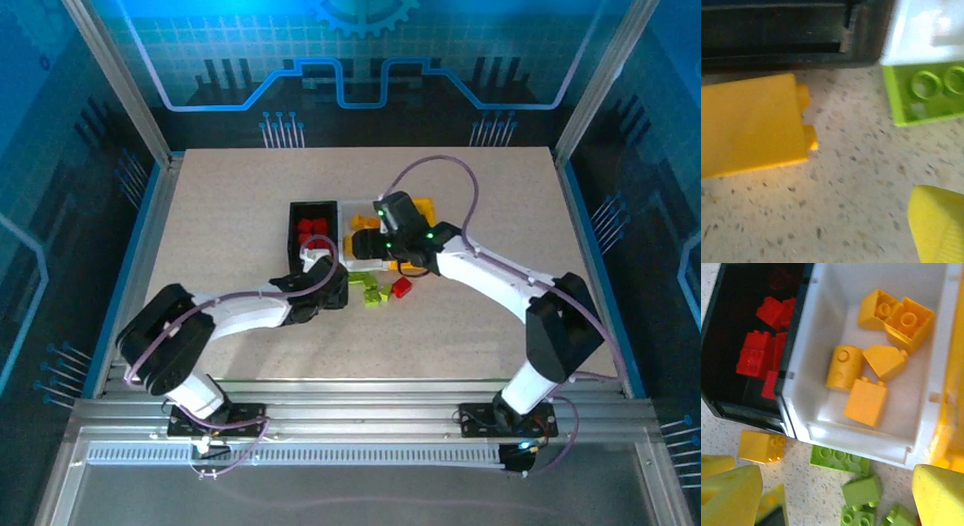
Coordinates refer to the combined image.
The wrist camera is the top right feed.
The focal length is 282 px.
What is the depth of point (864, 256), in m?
0.122
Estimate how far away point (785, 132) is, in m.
0.098
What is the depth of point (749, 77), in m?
0.130
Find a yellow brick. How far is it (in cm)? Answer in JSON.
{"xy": [749, 125], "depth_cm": 9.7}
